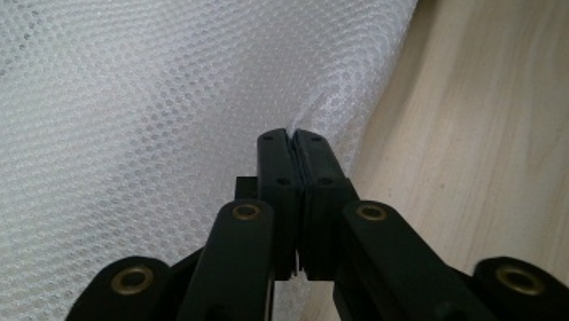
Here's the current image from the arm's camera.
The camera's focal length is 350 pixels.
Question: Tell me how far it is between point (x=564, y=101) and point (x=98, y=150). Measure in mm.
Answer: The distance is about 196 mm.

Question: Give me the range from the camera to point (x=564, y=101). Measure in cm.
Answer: About 15.6 cm.

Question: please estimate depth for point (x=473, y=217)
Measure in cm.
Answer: Around 14.0 cm.

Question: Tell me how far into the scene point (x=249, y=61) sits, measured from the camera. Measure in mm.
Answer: Close to 147 mm.

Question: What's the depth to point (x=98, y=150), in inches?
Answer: About 5.2 in from the camera.

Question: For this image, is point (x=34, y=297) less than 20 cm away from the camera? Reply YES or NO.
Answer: YES

